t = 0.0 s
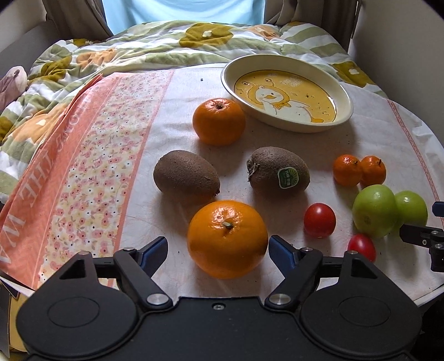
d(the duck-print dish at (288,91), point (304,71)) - 3.0 in
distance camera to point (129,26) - 42.5 in
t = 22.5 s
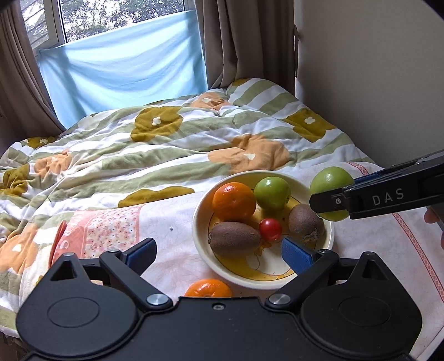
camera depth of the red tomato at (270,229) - 10.7 in
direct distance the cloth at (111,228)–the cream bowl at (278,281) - 11.1 in
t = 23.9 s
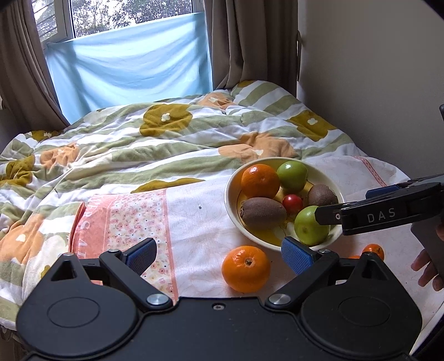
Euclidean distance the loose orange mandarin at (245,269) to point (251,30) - 50.1 in
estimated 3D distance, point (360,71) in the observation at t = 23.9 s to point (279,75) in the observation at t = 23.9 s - 25.2 in
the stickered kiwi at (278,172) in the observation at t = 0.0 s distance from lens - 6.8 in
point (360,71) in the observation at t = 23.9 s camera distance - 29.1 in
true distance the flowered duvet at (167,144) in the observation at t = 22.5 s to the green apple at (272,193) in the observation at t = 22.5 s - 24.2 in
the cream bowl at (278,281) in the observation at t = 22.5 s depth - 8.8 in
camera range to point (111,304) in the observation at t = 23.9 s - 2.1 in
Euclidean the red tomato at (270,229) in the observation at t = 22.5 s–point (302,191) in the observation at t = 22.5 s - 3.8 in
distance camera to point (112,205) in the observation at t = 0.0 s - 7.9 in
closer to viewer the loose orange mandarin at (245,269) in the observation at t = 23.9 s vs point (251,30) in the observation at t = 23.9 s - The loose orange mandarin at (245,269) in the observation at t = 23.9 s
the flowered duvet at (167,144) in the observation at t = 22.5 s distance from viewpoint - 31.5 in
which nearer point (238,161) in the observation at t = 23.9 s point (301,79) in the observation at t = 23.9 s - Point (238,161) in the observation at t = 23.9 s
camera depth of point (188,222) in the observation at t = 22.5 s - 12.9 in
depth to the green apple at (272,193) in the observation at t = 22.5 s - 11.5 in
